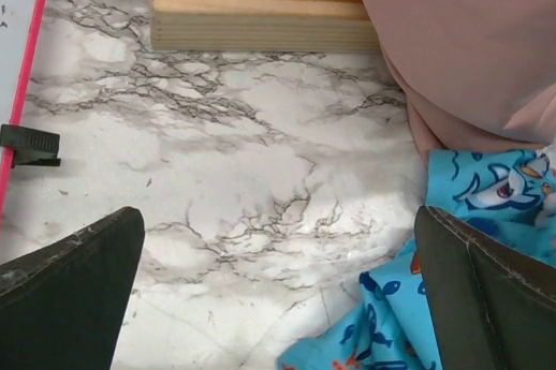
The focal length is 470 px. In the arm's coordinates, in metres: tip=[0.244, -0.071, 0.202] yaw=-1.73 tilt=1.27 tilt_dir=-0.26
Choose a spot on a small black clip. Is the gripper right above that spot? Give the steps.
Small black clip: pixel (35, 143)
Going straight down, the gripper lands at: (205, 285)
Offset right in the picture ≈ -0.111 m
Offset up in the picture ≈ 0.073 m
Picture right, in the arm's axes = (cos(yaw), sin(yaw)) = (cos(-1.73), sin(-1.73)) = (-0.159, -0.987)
Picture up, in the arm's axes = (-sin(yaw), cos(yaw)) = (0.987, -0.159)
Move = offset right * picture right + offset up * picture up = -0.111 * (-0.159, -0.987) + 0.073 * (0.987, -0.159) = (0.090, 0.098) m
Target = tip + move = (0.244, -0.071) + (0.090, 0.098) = (0.334, 0.027) m
Distance to move = sqrt(0.090^2 + 0.098^2) = 0.133 m
Lined up (within 0.02 m)? 0.133 >= 0.02, so no
